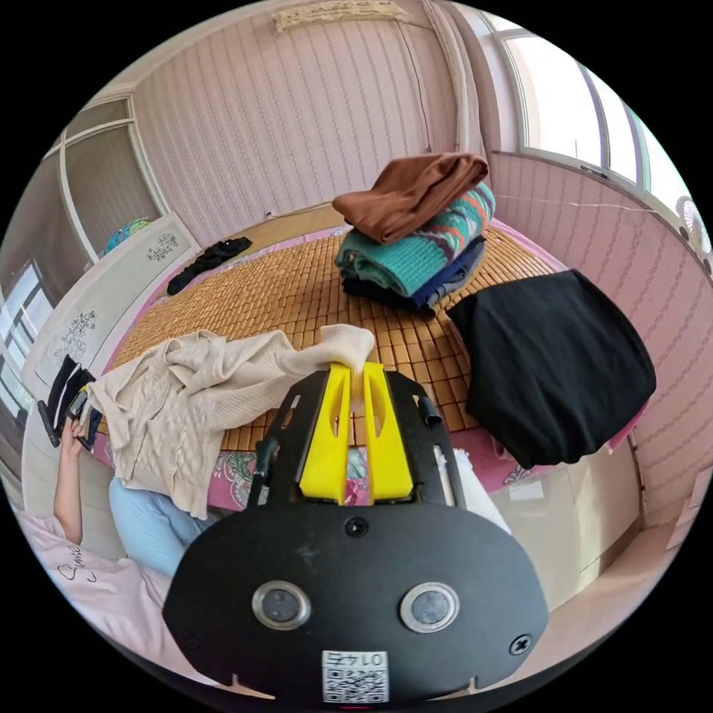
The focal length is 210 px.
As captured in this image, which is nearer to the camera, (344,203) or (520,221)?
(344,203)

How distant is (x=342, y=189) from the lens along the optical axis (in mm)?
1454

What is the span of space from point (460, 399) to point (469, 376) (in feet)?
0.146

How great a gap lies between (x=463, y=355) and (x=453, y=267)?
183 millimetres

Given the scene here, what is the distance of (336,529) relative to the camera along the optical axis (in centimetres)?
4.3

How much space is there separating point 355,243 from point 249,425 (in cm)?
38.6

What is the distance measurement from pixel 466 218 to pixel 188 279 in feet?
4.790

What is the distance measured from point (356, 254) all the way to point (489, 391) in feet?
1.017

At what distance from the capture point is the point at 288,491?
56 mm

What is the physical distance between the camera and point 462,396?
289mm

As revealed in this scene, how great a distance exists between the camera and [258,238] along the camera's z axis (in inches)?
45.76

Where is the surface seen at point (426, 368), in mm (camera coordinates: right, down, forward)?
(120, 8, 333)

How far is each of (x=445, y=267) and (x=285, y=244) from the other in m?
0.865

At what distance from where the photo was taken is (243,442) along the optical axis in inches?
12.50

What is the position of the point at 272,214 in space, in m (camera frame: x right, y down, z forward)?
(-0.753, -1.374, 1.567)

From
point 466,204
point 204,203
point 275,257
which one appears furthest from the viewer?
point 204,203

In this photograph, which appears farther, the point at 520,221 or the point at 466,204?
the point at 520,221

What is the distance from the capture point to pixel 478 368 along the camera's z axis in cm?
23.5

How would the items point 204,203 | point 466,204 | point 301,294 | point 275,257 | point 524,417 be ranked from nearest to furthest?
point 524,417
point 466,204
point 301,294
point 275,257
point 204,203

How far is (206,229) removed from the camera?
1542mm

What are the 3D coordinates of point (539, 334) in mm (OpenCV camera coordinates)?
(261, -40, 224)

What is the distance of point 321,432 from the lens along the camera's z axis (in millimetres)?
76

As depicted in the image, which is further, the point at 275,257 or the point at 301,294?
the point at 275,257
